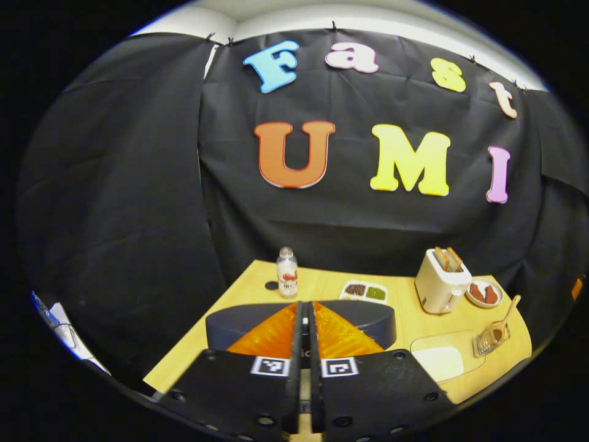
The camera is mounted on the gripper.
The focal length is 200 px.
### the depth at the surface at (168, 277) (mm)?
707 mm.

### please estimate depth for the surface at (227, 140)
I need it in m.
0.747 m.

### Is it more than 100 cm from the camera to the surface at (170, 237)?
No.

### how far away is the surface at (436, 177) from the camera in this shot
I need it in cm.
62.2 cm.

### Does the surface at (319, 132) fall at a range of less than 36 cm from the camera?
No.

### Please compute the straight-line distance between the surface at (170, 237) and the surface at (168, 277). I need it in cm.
20.4 cm.

